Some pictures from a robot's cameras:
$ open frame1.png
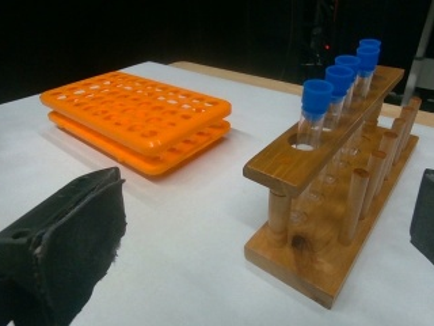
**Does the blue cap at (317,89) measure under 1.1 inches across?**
Yes

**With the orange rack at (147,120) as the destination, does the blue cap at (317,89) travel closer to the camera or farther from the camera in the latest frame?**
Farther

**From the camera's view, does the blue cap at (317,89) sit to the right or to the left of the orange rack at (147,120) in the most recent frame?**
Right

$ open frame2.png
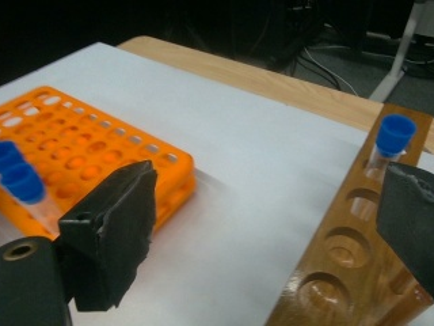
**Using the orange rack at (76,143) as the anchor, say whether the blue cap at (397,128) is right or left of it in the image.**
Right

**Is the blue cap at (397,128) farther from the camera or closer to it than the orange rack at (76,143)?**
Closer

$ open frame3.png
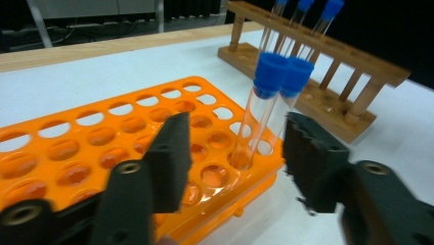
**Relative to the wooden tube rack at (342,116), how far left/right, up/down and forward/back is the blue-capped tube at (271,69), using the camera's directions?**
Left: 5.0 inches, up: 0.6 inches and back: 6.6 inches

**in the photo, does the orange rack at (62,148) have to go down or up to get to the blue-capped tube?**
Up

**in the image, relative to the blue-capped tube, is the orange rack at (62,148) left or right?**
Left

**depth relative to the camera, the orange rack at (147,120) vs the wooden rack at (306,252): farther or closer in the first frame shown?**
Farther

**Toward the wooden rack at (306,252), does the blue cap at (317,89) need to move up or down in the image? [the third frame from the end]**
Down

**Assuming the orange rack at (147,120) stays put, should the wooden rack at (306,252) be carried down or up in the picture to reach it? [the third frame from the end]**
Up

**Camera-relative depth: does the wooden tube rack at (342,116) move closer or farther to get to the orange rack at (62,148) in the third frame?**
Closer

